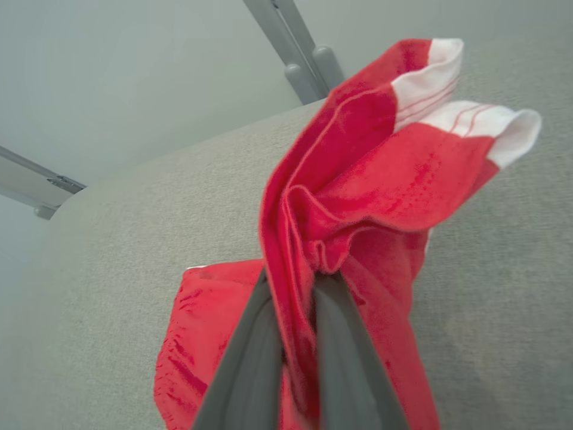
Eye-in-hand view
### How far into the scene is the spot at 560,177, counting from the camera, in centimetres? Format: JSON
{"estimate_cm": 18.4}

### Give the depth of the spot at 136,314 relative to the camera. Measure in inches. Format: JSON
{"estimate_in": 11.6}

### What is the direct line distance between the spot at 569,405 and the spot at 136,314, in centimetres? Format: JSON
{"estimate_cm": 33.1}

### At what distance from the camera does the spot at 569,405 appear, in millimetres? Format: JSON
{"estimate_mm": 137}

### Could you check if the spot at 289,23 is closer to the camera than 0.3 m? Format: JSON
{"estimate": false}

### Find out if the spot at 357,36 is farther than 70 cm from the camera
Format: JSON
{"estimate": false}

